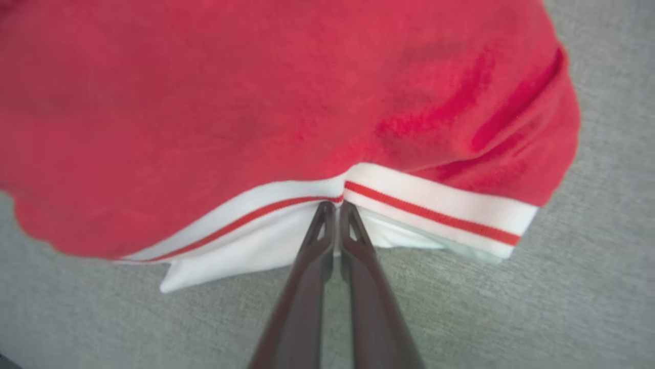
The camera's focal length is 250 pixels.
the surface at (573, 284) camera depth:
8.6 centimetres
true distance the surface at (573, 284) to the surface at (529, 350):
2.9 centimetres
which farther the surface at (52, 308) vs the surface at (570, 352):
the surface at (52, 308)
